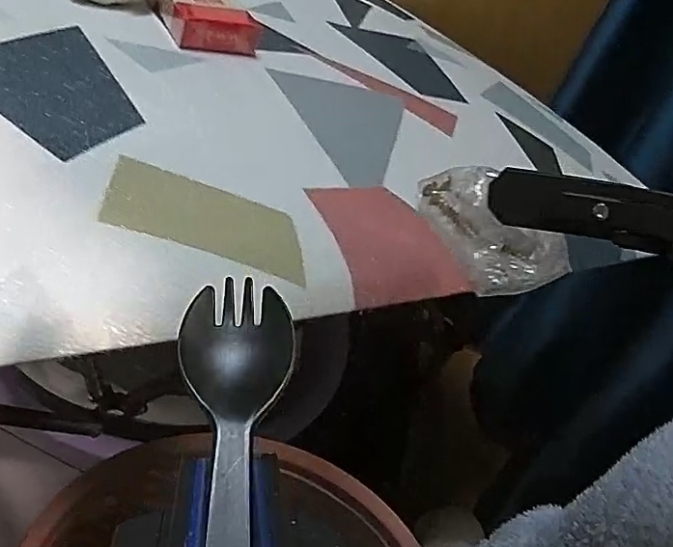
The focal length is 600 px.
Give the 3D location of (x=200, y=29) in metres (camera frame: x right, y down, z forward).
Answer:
(-0.085, -0.164, 0.366)

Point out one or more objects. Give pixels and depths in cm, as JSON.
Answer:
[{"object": "black spork", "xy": [229, 438], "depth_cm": 12.5}]

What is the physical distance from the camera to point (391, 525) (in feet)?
1.159

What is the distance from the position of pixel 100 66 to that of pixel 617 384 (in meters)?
0.594

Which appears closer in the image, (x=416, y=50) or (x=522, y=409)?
(x=416, y=50)

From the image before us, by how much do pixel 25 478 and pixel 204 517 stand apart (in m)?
0.618

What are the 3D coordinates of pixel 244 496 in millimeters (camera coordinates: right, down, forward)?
(-17, 42, 107)

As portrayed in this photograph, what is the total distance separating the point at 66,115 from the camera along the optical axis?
0.864 ft

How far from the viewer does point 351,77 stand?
0.438 metres

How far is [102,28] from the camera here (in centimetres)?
35.6

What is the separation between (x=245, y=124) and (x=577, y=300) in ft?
1.971

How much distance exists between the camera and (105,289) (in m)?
0.197

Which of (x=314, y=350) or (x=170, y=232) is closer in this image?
(x=170, y=232)

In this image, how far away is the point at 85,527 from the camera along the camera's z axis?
298 millimetres

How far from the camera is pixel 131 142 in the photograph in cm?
26.5

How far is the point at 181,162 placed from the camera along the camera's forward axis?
268mm

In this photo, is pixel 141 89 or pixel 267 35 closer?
pixel 141 89

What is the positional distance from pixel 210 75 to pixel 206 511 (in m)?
0.308
